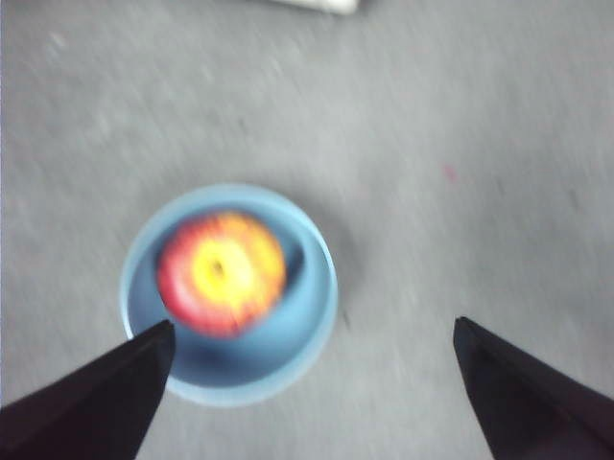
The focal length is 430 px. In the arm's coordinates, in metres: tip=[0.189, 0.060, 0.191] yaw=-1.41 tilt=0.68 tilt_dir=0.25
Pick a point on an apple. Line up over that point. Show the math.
Apple: pixel (222, 273)
Where the gripper would land: (332, 350)
Error right in the image: about -0.058 m
Error up in the image: about 0.038 m
Image right, in the arm's axes = (cos(yaw), sin(yaw)) = (cos(-1.41), sin(-1.41)) = (0.160, -0.987)
Image up, in the arm's axes = (-sin(yaw), cos(yaw)) = (0.987, 0.160)
Move = error right * image right + error up * image up = -0.058 * (0.160, -0.987) + 0.038 * (0.987, 0.160) = (0.028, 0.063) m
Target = tip + move = (0.189, 0.060) + (0.028, 0.063) = (0.217, 0.123) m
Length of the move = sqrt(0.028^2 + 0.063^2) = 0.069 m
Lined up before moving (within 0.02 m)? 0.069 >= 0.02, so no
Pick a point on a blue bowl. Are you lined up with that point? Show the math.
Blue bowl: pixel (289, 359)
Where the gripper would land: (332, 350)
Error right in the image: about -0.023 m
Error up in the image: about -0.007 m
Image right, in the arm's axes = (cos(yaw), sin(yaw)) = (cos(-1.41), sin(-1.41)) = (0.160, -0.987)
Image up, in the arm's axes = (-sin(yaw), cos(yaw)) = (0.987, 0.160)
Move = error right * image right + error up * image up = -0.023 * (0.160, -0.987) + (-0.007) * (0.987, 0.160) = (-0.011, 0.022) m
Target = tip + move = (0.189, 0.060) + (-0.011, 0.022) = (0.178, 0.082) m
Length of the move = sqrt((-0.011)^2 + 0.022^2) = 0.025 m
Lined up (within 0.02 m)? 0.025 >= 0.02, so no
